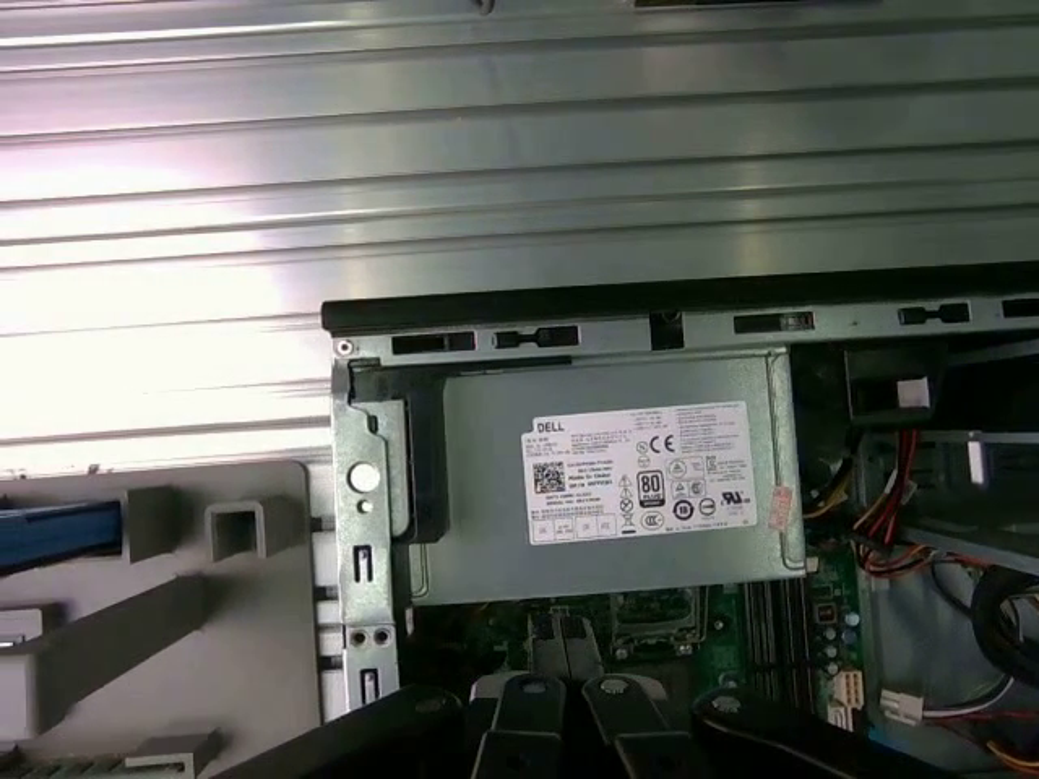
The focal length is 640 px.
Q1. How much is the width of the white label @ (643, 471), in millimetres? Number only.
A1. 42

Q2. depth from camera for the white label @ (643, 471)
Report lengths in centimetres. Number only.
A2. 21.7

